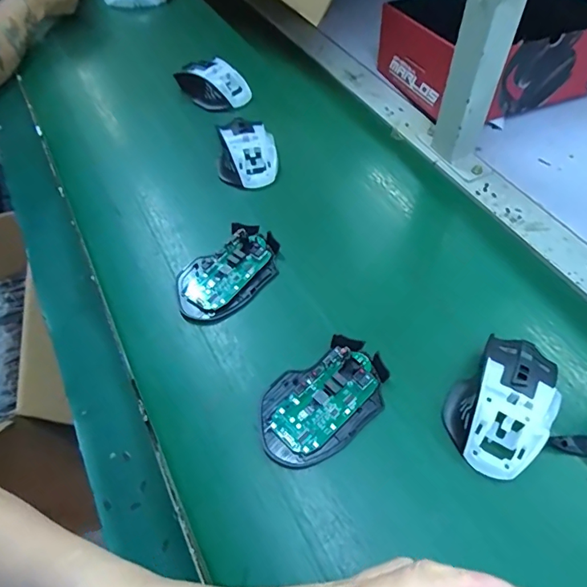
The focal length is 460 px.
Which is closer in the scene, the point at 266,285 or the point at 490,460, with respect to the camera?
the point at 490,460

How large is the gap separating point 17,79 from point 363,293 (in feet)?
1.998

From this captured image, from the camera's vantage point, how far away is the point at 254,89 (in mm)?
669

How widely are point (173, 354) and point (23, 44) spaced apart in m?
0.600

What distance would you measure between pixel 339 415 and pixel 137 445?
0.163m

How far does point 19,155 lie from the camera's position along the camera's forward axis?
1.904ft

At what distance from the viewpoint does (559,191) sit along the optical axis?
51.1 cm

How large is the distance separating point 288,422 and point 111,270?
0.253 m

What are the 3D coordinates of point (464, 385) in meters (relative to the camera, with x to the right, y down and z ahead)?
(0.139, 0.075, 0.371)

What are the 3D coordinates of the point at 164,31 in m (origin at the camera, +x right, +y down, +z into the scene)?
(-0.210, -0.429, 0.747)

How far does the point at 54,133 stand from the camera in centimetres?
59.8

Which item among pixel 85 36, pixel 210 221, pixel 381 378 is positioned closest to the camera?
pixel 381 378

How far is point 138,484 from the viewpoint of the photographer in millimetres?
343

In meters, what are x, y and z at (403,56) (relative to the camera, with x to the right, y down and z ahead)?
(0.143, -0.307, 0.590)

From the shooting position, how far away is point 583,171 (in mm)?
530

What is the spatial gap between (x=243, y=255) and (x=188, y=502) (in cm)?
22.6

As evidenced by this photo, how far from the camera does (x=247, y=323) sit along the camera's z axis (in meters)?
0.424

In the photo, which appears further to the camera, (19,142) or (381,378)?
(19,142)

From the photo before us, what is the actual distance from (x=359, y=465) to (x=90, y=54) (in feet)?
2.344

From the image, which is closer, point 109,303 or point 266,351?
point 266,351

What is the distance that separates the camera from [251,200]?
50.5 centimetres

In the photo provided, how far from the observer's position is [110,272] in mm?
476

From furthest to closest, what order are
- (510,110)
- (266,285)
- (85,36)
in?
1. (85,36)
2. (510,110)
3. (266,285)
